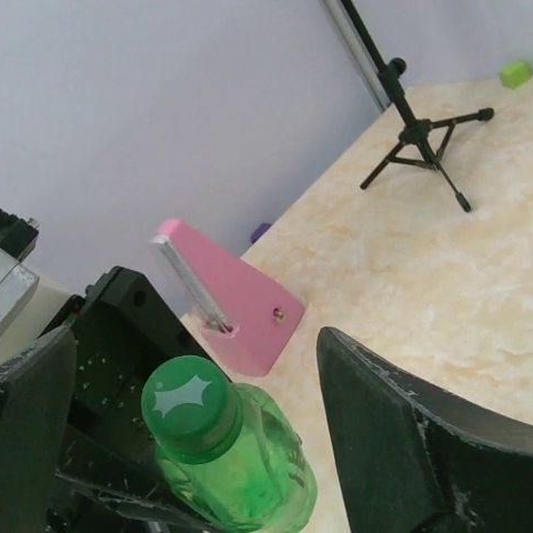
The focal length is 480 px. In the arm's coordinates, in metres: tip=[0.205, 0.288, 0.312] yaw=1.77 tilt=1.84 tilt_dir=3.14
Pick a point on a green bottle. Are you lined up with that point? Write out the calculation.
Green bottle: at (231, 458)
Spot straight below the gripper: (244, 388)
Gap right in the picture ≈ -0.019 m
Gap up in the picture ≈ -0.006 m
Picture right, in the arm's axes = (cos(yaw), sin(yaw)) = (cos(1.77), sin(1.77)) = (-0.198, 0.980)
Picture up, in the arm's axes = (-sin(yaw), cos(yaw)) = (-0.980, -0.198)
Move = gap right × picture right + gap up × picture up = -0.019 × (-0.198, 0.980) + (-0.006) × (-0.980, -0.198) = (0.010, -0.017) m
New position = tip + move = (0.205, 0.288) + (0.010, -0.017) = (0.215, 0.271) m
Length of the move = √(0.010² + (-0.017)²) = 0.01972 m
Lined up (within 0.02 m)? 0.01972 < 0.02, so yes
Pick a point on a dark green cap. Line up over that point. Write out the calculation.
Dark green cap: at (191, 410)
Spot straight below the gripper: (244, 388)
Gap right in the picture ≈ -0.014 m
Gap up in the picture ≈ -0.010 m
Picture right, in the arm's axes = (cos(yaw), sin(yaw)) = (cos(1.77), sin(1.77)) = (-0.198, 0.980)
Picture up, in the arm's axes = (-sin(yaw), cos(yaw)) = (-0.980, -0.198)
Move = gap right × picture right + gap up × picture up = -0.014 × (-0.198, 0.980) + (-0.010) × (-0.980, -0.198) = (0.013, -0.012) m
New position = tip + move = (0.205, 0.288) + (0.013, -0.012) = (0.218, 0.276) m
Length of the move = √(0.013² + (-0.012)²) = 0.018 m
Lined up before the move (within 0.02 m)? 0.018 < 0.02, so yes
